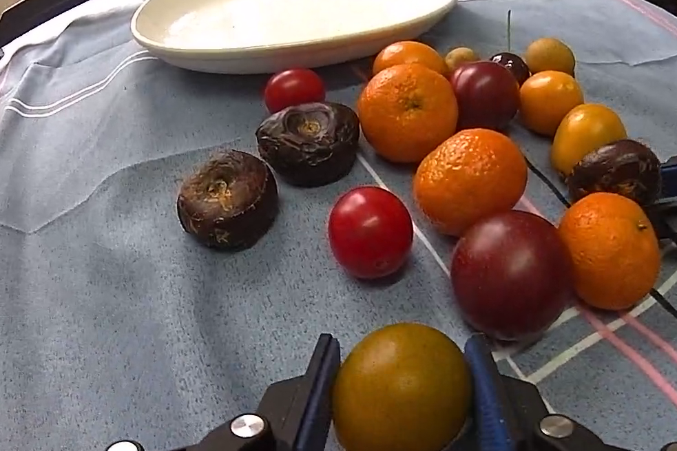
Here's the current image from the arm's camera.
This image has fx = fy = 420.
Given a maximum jaw aperture of 1.2 centimeters, is the red cherry tomato at 370,233 narrow enough to be grasped between the jaws? no
Look at the white oval plate at 200,25. Is the red cherry tomato at 370,233 farther from the camera than that, or closer? closer
For horizontal centring in the photo, must the dark red plum travel left or right? left
Does the greenish-yellow round fruit at 401,394 need to move down or up in the image so that it reaches the dark red plum? up
Moving the dark red plum toward the white oval plate at 200,25: up or down, as seen in the picture? up
what sideways direction should the white oval plate at 200,25 move in to be centred in the image horizontally? right
To be placed on the red cherry tomato at 370,233, does the white oval plate at 200,25 have to go down or up in the frame? down
